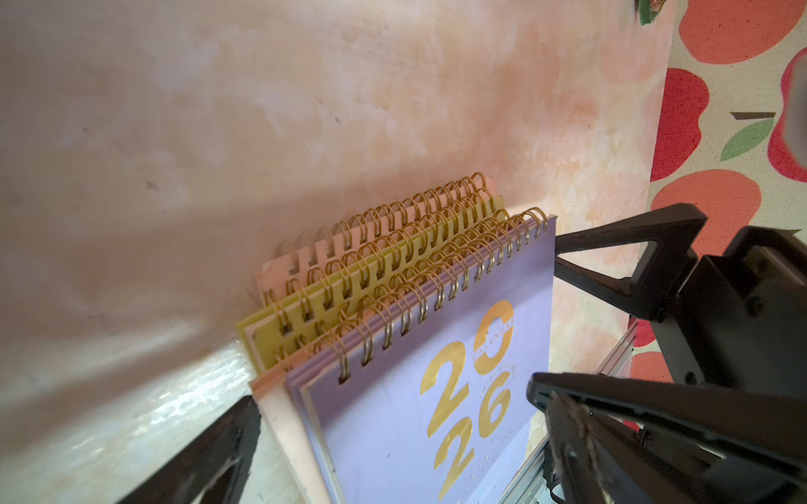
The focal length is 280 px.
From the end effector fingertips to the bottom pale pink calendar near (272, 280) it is 6 cm.
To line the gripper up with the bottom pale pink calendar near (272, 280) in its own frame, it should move 5 cm to the left and 3 cm up.
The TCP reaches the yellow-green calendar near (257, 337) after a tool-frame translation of 5 cm to the left, 2 cm up and 1 cm forward.
